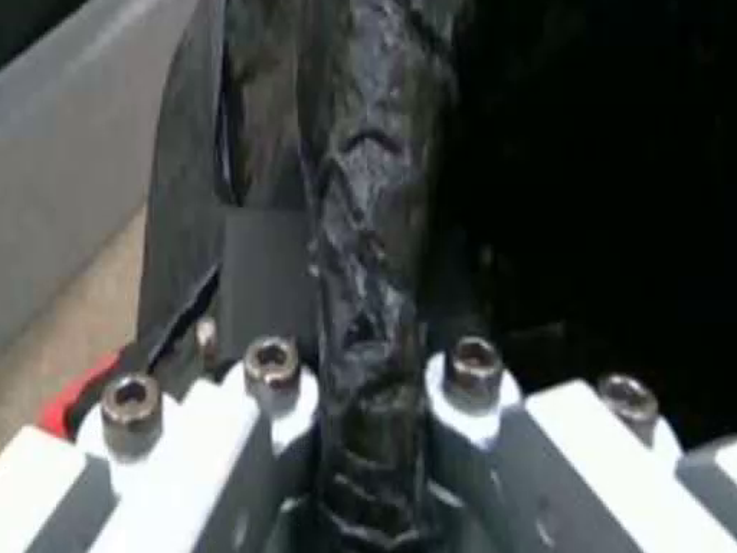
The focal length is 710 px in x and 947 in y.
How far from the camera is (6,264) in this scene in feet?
1.94

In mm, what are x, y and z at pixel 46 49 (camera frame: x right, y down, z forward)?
(-285, -150, 581)

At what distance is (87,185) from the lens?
0.65 meters

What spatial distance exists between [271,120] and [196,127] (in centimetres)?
2.7

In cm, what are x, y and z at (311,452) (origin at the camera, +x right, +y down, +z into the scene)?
(-0.8, 1.8, 9.8)

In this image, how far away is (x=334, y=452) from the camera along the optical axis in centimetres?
9.5

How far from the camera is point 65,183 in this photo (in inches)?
24.66

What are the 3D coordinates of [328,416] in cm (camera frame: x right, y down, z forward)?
(-0.6, 1.4, 9.6)

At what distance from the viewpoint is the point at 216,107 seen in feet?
0.48

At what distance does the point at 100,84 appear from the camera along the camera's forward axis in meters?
0.63

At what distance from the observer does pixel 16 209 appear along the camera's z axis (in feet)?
1.91

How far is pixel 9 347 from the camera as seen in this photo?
63.1 centimetres

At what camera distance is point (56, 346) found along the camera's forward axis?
0.64 meters
